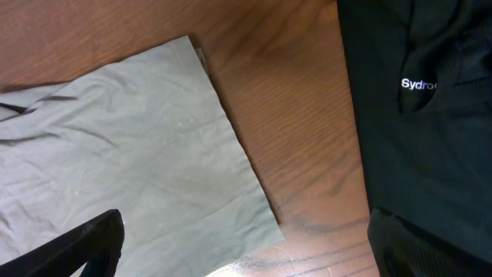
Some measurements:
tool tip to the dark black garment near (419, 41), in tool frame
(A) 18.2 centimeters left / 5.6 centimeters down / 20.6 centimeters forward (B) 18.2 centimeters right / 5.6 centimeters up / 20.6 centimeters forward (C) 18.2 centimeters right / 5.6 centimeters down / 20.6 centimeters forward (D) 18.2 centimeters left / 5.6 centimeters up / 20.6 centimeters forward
(B)
